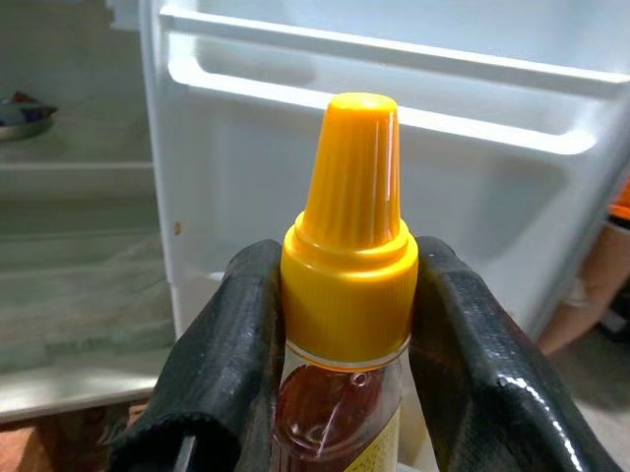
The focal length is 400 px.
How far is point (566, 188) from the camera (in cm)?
30.5
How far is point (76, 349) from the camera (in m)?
0.744
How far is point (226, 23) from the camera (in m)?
0.307
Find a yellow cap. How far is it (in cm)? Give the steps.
Pixel: (348, 267)
Edge pixels: (348, 93), (348, 367)
Apparent size = 367 - 93 = 274 px
Real size ≈ 5.2 cm
Depth = focal length × real size / apparent size = 400 × 5.2 / 274 = 7.6 cm
